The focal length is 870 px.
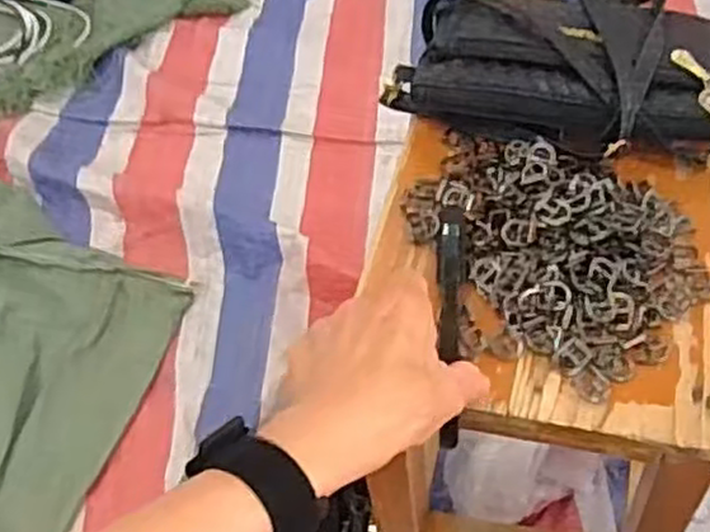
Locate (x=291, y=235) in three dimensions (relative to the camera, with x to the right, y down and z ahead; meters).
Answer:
(-0.068, -0.033, 0.999)

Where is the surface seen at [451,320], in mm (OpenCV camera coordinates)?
(57, 32, 495)

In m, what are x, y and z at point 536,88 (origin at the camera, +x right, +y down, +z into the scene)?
(0.117, -0.112, 0.548)

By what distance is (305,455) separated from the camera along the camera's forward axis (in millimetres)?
340

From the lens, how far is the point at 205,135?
115.9 cm

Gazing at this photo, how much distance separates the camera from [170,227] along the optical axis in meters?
1.05

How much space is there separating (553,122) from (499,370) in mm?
172

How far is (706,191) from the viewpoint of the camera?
53.3 centimetres

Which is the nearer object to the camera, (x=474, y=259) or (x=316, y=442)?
(x=316, y=442)

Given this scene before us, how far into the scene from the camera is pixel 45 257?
1.03 meters

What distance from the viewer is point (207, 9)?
1.30 metres

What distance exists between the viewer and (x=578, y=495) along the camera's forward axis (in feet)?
2.58

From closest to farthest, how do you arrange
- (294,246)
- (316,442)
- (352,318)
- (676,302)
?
(316,442) → (352,318) → (676,302) → (294,246)

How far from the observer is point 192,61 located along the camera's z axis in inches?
49.26

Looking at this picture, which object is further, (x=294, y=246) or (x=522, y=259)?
(x=294, y=246)

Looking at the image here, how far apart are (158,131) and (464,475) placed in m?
0.66

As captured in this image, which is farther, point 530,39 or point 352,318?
point 530,39

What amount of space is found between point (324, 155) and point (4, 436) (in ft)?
1.61

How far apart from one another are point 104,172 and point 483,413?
2.469 ft

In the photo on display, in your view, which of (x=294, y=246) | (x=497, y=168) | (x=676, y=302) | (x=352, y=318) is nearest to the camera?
(x=352, y=318)

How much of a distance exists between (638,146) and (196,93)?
0.79 m

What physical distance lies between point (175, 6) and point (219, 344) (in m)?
0.57

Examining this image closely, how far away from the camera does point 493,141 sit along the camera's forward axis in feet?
1.88
